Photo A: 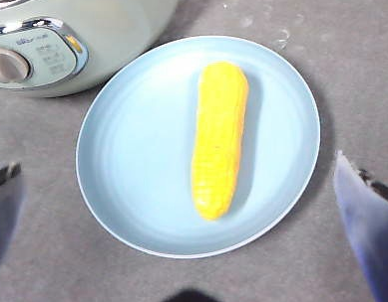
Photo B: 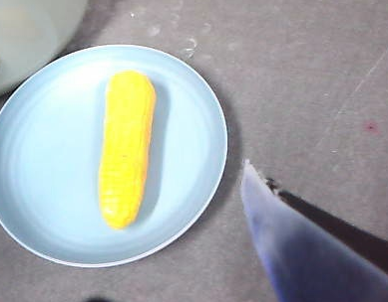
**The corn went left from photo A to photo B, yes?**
yes

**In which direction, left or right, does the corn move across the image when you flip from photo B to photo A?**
right

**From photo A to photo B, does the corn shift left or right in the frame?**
left

